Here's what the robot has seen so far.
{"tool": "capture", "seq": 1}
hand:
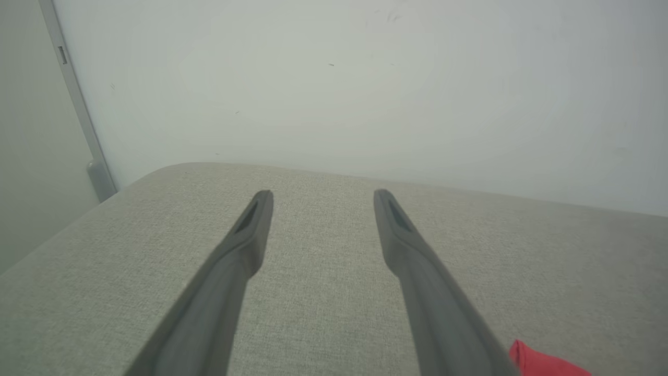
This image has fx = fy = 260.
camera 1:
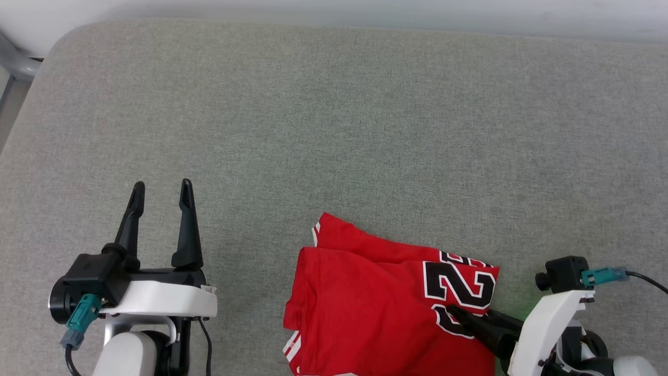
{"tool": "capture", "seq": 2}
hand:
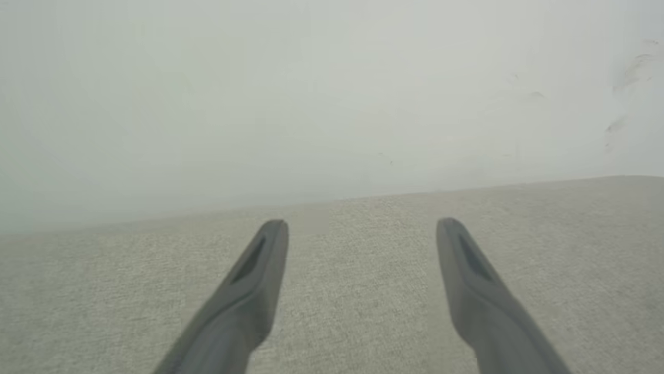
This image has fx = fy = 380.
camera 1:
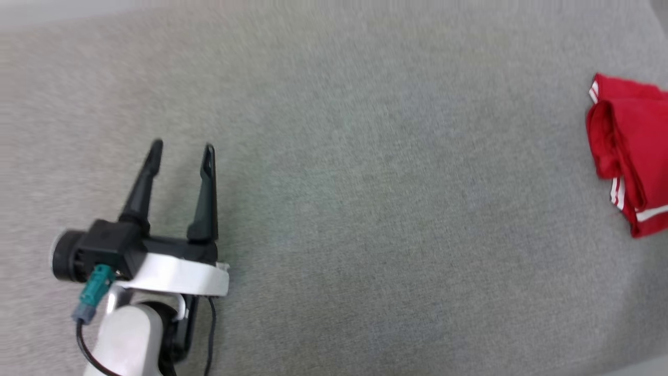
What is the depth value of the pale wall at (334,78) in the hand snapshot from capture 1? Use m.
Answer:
0.522 m.
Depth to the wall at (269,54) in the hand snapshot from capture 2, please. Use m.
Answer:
The wall at (269,54) in the hand snapshot from capture 2 sits about 0.436 m away.
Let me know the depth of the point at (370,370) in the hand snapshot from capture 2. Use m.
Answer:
Roughly 0.189 m from the viewpoint.
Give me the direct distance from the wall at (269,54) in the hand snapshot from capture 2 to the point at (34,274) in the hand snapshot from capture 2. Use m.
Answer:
Roughly 0.298 m in a straight line.
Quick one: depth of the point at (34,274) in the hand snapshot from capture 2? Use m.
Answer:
0.262 m or so.
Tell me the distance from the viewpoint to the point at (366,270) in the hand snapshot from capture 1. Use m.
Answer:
The point at (366,270) in the hand snapshot from capture 1 sits about 0.251 m away.
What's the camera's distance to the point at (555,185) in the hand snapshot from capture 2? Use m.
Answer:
It's 0.425 m away.
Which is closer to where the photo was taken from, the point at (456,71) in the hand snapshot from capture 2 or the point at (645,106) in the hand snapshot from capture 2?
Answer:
The point at (456,71) in the hand snapshot from capture 2.
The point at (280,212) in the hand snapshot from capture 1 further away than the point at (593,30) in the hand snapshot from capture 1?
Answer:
No
